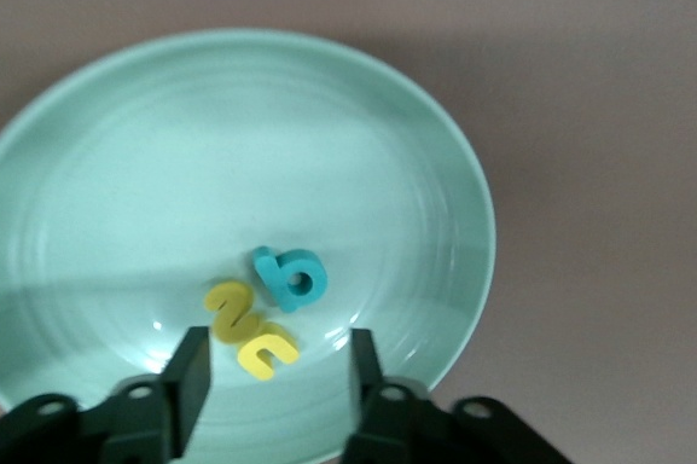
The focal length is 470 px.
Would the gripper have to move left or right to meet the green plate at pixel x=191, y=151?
left
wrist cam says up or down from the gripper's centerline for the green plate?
up
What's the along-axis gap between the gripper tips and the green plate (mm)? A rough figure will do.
15 millimetres
